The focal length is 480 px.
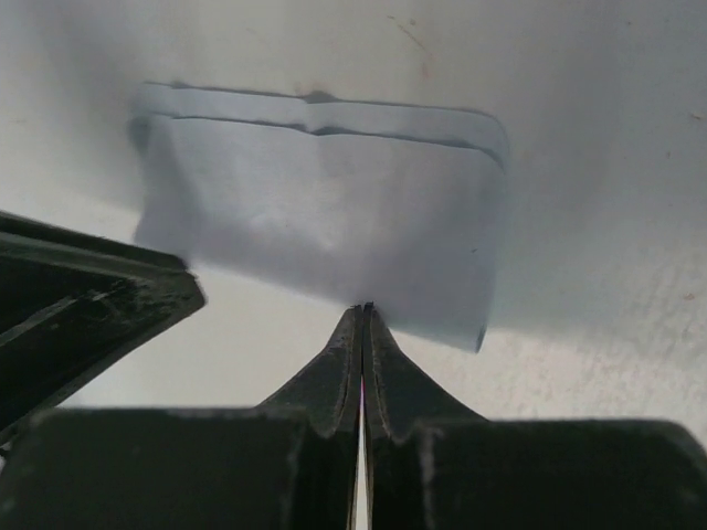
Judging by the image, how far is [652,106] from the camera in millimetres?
100

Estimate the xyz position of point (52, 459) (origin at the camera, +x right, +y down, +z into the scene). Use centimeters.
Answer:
(-2.0, 1.3, 3.2)

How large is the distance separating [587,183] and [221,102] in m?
0.114

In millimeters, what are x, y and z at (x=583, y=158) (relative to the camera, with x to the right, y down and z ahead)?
(55, -25, 111)

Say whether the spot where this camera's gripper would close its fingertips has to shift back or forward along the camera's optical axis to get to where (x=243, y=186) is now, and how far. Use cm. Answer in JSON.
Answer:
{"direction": "forward", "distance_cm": 1.8}

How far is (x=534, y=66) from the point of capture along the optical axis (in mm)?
107

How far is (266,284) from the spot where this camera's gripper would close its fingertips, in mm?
52

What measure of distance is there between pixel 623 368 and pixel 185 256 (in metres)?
0.166

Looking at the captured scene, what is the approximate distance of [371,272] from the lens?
0.157 metres

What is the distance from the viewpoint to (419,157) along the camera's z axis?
13.1 centimetres

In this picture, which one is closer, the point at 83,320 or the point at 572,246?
the point at 572,246

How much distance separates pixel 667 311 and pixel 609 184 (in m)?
0.036

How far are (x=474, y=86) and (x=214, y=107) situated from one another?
8.8 centimetres

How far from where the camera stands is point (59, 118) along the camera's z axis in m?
0.203

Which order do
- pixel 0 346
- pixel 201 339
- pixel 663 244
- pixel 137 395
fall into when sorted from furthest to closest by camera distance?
1. pixel 137 395
2. pixel 201 339
3. pixel 0 346
4. pixel 663 244

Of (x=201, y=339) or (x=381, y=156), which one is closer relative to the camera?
(x=381, y=156)

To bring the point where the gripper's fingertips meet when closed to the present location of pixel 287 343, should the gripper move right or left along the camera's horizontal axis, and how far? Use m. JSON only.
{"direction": "left", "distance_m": 0.029}

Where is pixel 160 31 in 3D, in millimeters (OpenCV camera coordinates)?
(-63, -76, 156)

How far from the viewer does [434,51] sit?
117 mm

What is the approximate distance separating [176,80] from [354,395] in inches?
5.16

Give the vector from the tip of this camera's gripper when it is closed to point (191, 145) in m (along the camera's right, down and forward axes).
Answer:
(-0.061, -0.060, 0.022)

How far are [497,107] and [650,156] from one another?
0.036 meters

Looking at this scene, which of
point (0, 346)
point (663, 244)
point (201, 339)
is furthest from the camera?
point (201, 339)

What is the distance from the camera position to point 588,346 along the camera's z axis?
0.428ft

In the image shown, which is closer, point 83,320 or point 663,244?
point 663,244

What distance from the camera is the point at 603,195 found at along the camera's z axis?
0.368 ft

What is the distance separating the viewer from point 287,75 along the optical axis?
0.460 ft
